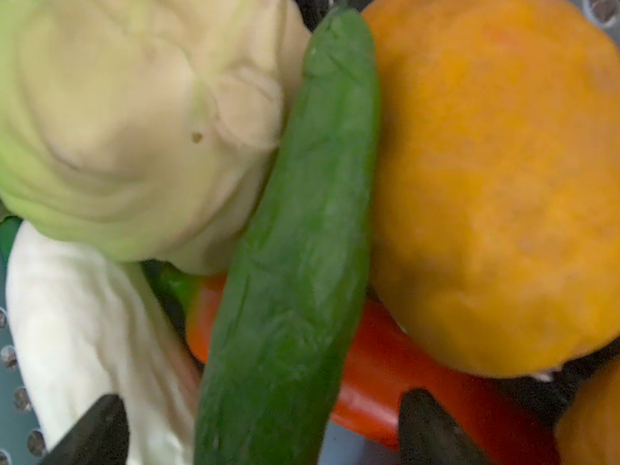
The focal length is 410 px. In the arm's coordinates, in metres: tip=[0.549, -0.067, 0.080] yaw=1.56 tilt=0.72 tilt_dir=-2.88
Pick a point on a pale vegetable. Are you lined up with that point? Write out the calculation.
Pale vegetable: pixel (95, 337)
Going straight down, the gripper lands at: (260, 413)
Gap right in the picture ≈ -0.050 m
Gap up in the picture ≈ 0.012 m
Picture right, in the arm's axes = (cos(yaw), sin(yaw)) = (cos(1.56), sin(1.56)) = (0.011, 1.000)
Picture up, in the arm's axes = (-sin(yaw), cos(yaw)) = (-1.000, 0.011)
Move = gap right · picture right + gap up · picture up = -0.050 · (0.011, 1.000) + 0.012 · (-1.000, 0.011) = (-0.013, -0.050) m
Goal = tip + move = (0.549, -0.067) + (-0.013, -0.050) = (0.536, -0.117) m
Distance to move = √((-0.013)² + (-0.050)²) = 0.052 m
Lined up (within 0.02 m)? 0.052 ≥ 0.02, so no
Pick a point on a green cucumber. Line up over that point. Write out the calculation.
Green cucumber: pixel (291, 306)
Going straight down, the gripper lands at: (260, 413)
Gap right in the picture ≈ 0.012 m
Gap up in the picture ≈ 0.023 m
Picture right, in the arm's axes = (cos(yaw), sin(yaw)) = (cos(1.56), sin(1.56)) = (0.011, 1.000)
Picture up, in the arm's axes = (-sin(yaw), cos(yaw)) = (-1.000, 0.011)
Move = gap right · picture right + gap up · picture up = 0.012 · (0.011, 1.000) + 0.023 · (-1.000, 0.011) = (-0.023, 0.012) m
Goal = tip + move = (0.549, -0.067) + (-0.023, 0.012) = (0.526, -0.055) m
Distance to move = √((-0.023)² + 0.012²) = 0.026 m
Already lined up (within 0.02 m)? 0.026 ≥ 0.02, so no
